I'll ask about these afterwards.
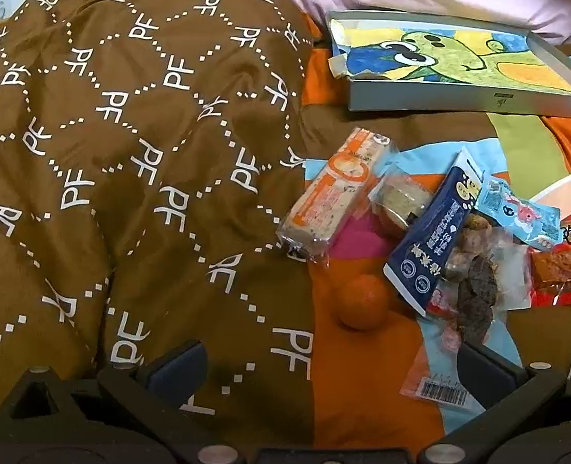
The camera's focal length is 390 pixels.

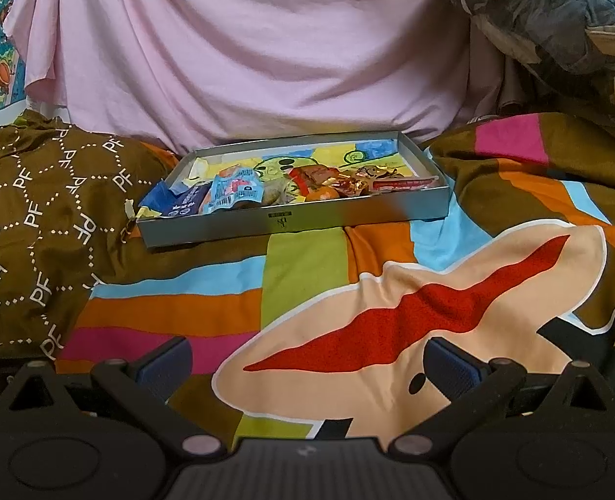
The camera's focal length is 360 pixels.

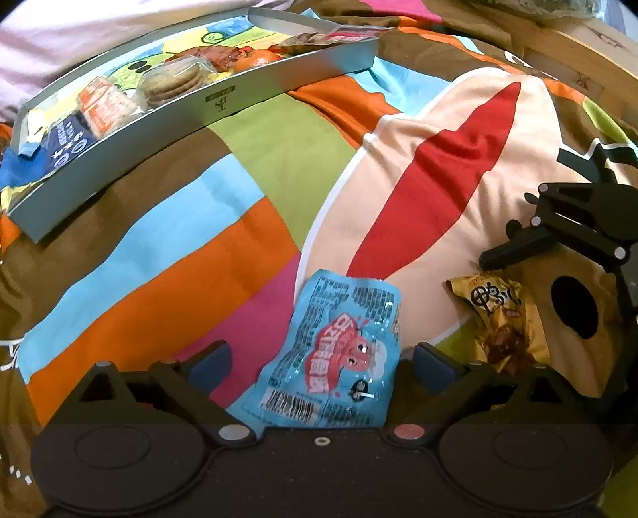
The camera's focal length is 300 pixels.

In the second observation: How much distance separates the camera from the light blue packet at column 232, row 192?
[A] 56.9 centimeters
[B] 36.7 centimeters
B
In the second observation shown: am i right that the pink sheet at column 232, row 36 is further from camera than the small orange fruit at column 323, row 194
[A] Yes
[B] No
A
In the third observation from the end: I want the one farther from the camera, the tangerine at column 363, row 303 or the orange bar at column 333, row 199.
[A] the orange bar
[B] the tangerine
A
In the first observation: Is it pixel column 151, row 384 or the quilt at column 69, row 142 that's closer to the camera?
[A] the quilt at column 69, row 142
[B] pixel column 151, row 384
B
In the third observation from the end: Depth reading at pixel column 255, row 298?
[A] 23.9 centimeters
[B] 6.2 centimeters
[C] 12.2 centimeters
A
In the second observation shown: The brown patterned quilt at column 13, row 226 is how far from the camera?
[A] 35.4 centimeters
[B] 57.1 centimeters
A
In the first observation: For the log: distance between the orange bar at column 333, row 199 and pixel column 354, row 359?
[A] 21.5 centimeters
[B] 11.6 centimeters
B
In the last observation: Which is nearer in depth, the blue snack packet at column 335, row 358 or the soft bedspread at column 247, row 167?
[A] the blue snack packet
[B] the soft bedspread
A
